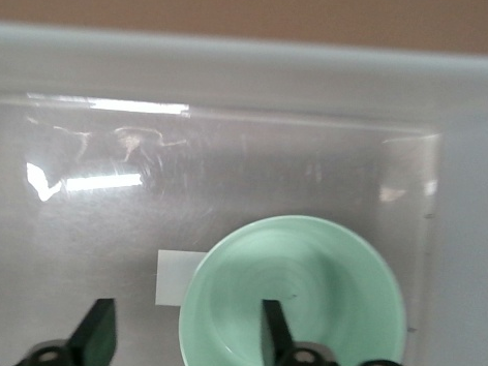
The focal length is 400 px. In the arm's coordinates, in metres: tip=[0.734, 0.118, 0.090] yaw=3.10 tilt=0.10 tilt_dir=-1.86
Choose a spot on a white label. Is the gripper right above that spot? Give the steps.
White label: at (178, 276)
Where the gripper would land: (191, 298)
Gap right in the image ≈ -0.009 m
Gap up in the image ≈ 0.004 m
Image right, in the arm's axes = (cos(yaw), sin(yaw)) = (cos(3.10), sin(3.10)) = (-0.999, 0.042)
Image up, in the arm's axes = (-sin(yaw), cos(yaw)) = (-0.042, -0.999)
Move = gap right × image right + gap up × image up = -0.009 × (-0.999, 0.042) + 0.004 × (-0.042, -0.999) = (0.009, -0.004) m
New position = tip + move = (0.734, 0.118) + (0.009, -0.004) = (0.743, 0.114) m
Distance to move = √(0.009² + (-0.004)²) = 0.010 m
Lined up (within 0.02 m)? 0.010 < 0.02, so yes
